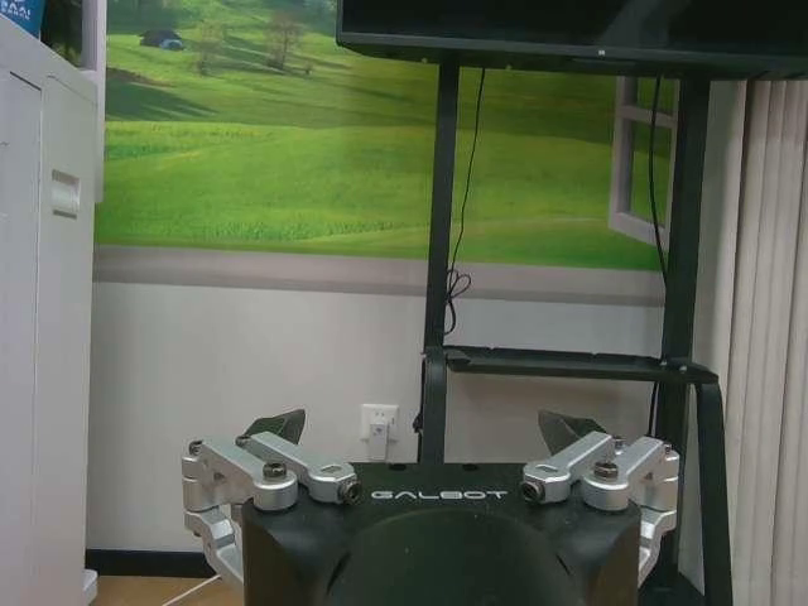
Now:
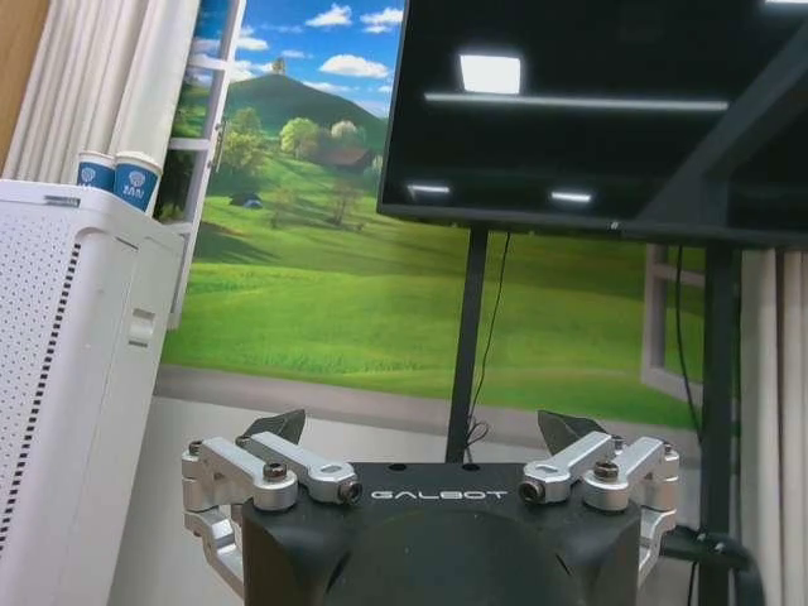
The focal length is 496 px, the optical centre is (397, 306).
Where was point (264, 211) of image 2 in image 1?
[187, 53]
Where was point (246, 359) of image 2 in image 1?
[193, 231]
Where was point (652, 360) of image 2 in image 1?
[619, 205]
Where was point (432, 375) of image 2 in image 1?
[403, 234]
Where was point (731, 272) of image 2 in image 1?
[706, 105]
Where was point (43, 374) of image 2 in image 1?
out of view
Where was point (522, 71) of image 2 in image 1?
out of view
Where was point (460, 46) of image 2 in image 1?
out of view
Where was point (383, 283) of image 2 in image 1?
[340, 136]
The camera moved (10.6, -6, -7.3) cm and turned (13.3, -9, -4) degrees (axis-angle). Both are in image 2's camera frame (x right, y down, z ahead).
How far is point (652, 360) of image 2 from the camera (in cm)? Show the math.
Same point in image 1: (619, 205)
Lens distortion: small
Without the rotation = (619, 205) rotated by (-13.3, 9, 4) degrees = (719, 338)
Shift in x = 719 - 652 = 67 px
Pixels from centre = 719 - 397 = 322 px
Depth = (focal length × move right - pixels from centre × move ahead) / shift = (496 × 10.6 - 322 × (-7.3)) / 67 = (5257.6 - (-2350.6)) / 67 = 7608.2 / 67 = 113.6 cm
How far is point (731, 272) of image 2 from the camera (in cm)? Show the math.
Same point in image 1: (706, 105)
Lens distortion: small
Without the rotation = (706, 105) rotated by (-13.3, 9, 4) degrees = (813, 239)
Shift in x = 813 - 731 = 82 px
Pixels from centre = 813 - 397 = 416 px
Depth = (focal length × move right - pixels from centre × move ahead) / shift = (496 × 10.6 - 416 × (-7.3)) / 82 = (5257.6 - (-3036.8)) / 82 = 8294.4 / 82 = 101.2 cm
